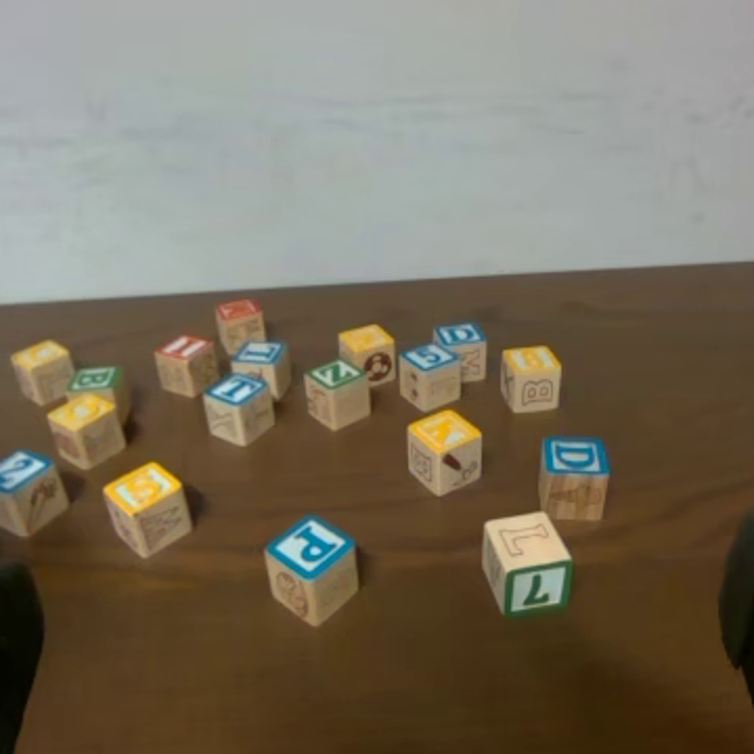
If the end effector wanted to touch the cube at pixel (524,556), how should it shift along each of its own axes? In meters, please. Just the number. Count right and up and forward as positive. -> [+0.062, -0.120, +0.160]
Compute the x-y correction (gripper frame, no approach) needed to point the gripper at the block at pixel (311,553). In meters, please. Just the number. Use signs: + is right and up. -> [-0.030, -0.123]
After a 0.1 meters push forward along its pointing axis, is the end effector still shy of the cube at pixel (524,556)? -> yes
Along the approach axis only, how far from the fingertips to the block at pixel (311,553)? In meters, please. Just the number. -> 0.164
